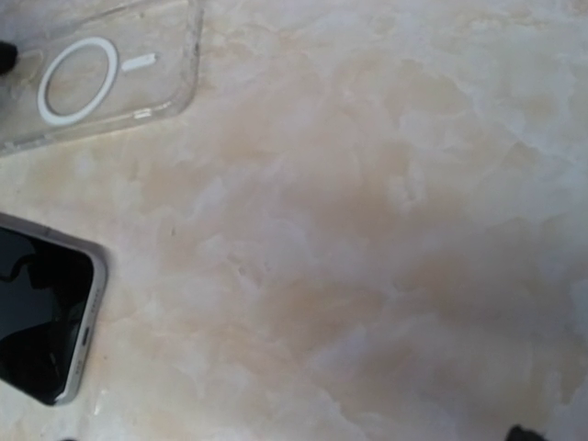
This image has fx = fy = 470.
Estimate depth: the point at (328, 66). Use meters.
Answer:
0.194
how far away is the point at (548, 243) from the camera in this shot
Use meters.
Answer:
0.150
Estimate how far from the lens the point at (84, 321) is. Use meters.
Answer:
0.186
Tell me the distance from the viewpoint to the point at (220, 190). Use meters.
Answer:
0.193
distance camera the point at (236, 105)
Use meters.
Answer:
0.202
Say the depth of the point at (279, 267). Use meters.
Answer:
0.176
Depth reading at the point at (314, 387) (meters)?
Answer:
0.160
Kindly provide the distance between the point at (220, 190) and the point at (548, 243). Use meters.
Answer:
0.127
